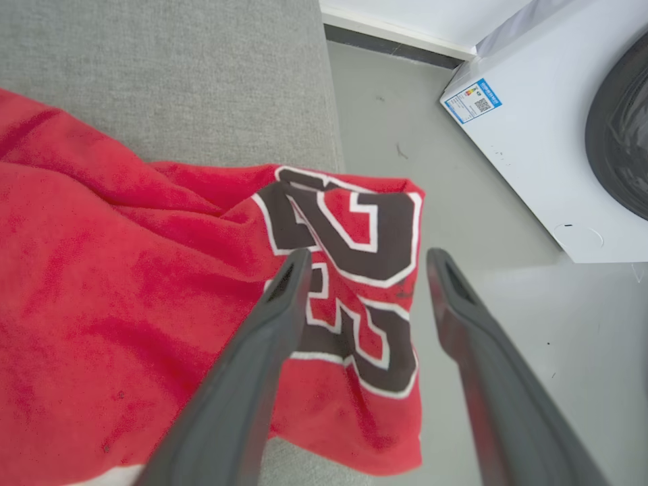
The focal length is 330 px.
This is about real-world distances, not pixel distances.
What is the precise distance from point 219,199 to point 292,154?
57 millimetres

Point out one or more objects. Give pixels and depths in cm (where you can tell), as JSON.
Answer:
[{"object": "garment", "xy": [69, 283]}, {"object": "white washing machine", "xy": [527, 155], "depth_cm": 67.7}]

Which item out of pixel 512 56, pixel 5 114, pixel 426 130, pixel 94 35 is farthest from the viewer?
pixel 426 130

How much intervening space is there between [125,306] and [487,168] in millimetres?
797

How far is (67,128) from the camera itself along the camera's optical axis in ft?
0.447

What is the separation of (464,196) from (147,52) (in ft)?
2.150

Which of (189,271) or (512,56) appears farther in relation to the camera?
(512,56)

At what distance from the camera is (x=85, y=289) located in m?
0.137

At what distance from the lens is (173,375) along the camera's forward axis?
149 mm

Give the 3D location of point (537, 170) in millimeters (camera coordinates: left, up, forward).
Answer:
(-474, 163, 678)

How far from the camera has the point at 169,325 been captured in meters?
0.150

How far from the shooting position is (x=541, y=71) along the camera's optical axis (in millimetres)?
535

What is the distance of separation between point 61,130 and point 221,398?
129mm

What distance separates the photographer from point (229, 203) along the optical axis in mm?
160

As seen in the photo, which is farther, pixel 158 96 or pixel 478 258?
pixel 478 258

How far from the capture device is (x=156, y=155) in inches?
6.43

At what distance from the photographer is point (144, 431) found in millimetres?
141

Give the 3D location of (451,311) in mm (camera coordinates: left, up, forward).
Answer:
(-32, -17, 79)
